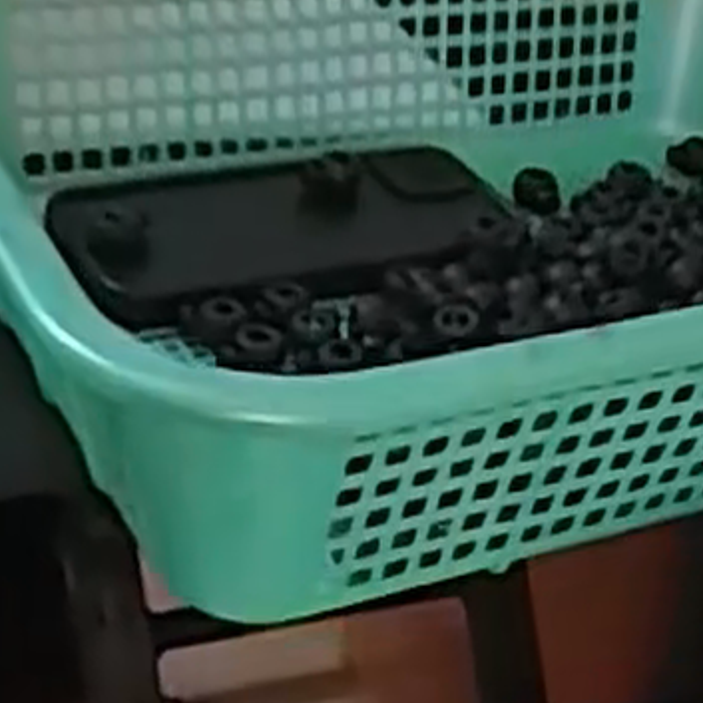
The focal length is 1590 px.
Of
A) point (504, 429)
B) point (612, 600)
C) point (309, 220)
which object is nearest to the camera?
point (504, 429)

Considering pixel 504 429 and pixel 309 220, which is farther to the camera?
pixel 309 220

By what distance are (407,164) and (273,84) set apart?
0.060 m

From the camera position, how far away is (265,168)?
0.639 m

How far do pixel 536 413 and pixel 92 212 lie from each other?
0.709 feet

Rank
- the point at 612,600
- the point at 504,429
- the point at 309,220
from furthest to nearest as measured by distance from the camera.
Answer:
the point at 612,600 > the point at 309,220 > the point at 504,429

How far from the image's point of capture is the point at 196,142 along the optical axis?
0.635 meters

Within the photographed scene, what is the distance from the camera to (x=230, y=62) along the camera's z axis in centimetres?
61.8

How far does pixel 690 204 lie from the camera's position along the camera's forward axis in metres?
0.640

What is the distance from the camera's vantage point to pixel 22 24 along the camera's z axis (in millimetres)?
580

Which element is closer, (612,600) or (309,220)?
(309,220)

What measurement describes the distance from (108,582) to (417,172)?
20.8 centimetres

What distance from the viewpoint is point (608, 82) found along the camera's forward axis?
2.322ft

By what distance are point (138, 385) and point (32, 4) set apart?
27.0 centimetres

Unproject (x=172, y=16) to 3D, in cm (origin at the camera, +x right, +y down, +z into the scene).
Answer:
(-6.4, -12.0, 60.2)

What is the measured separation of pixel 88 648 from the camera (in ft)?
2.208

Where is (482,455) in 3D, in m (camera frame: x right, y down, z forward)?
(0.034, 0.026, 0.407)

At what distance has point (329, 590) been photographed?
1.395 feet

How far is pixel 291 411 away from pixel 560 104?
14.98 inches

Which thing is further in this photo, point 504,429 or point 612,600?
point 612,600

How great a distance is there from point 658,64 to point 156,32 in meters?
0.228

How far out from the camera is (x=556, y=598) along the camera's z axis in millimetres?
763

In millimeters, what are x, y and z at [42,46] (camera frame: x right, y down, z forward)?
(-107, -106, 588)
